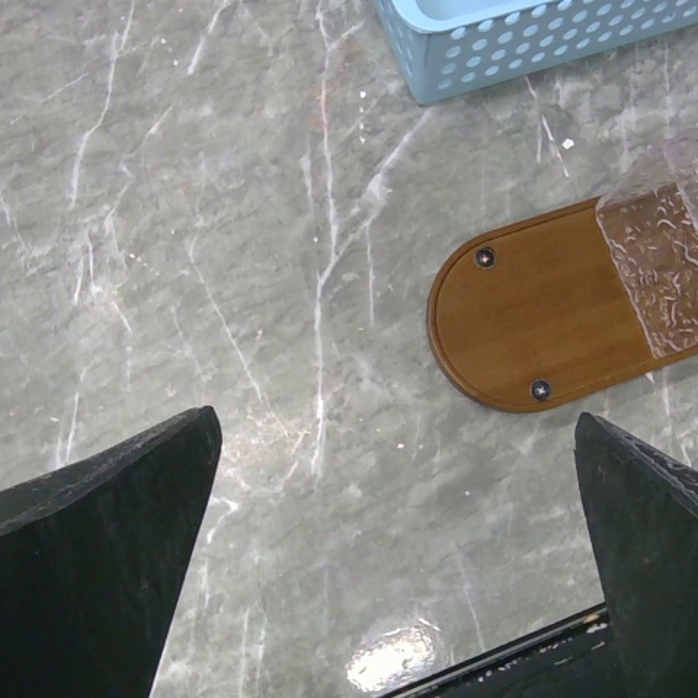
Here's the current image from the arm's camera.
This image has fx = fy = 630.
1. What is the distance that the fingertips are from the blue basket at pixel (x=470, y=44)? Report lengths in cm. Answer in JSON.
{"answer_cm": 24.6}
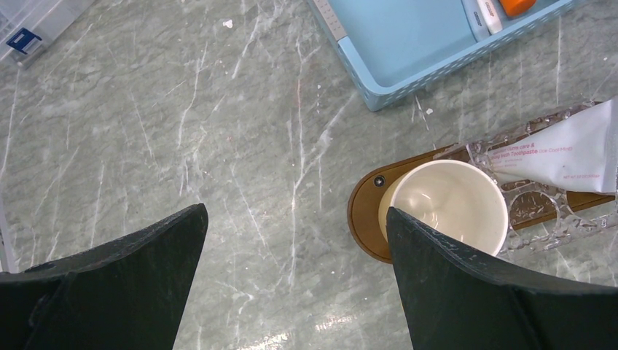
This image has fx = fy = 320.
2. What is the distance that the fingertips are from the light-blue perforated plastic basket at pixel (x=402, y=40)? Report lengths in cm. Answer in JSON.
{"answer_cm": 29.8}
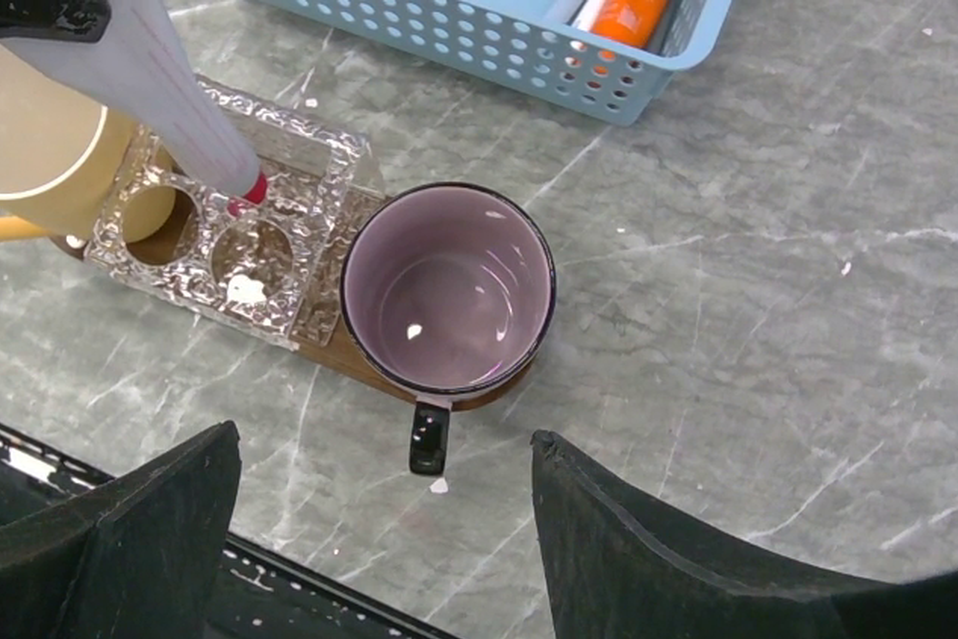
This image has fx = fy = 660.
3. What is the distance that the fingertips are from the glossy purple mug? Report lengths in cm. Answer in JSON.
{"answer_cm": 20.2}
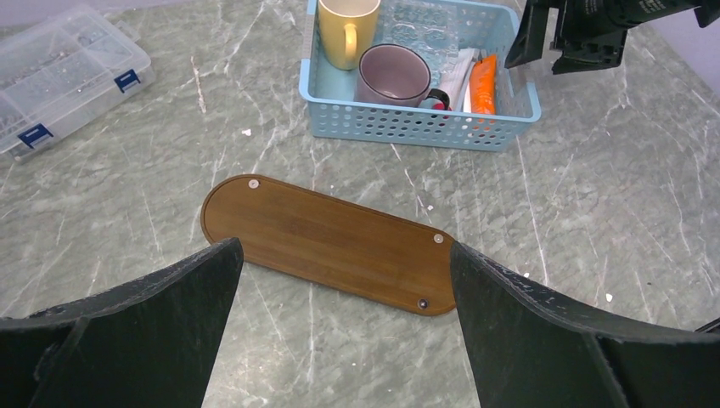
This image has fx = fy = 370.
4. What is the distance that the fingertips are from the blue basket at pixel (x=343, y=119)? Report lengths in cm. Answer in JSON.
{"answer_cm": 32.6}
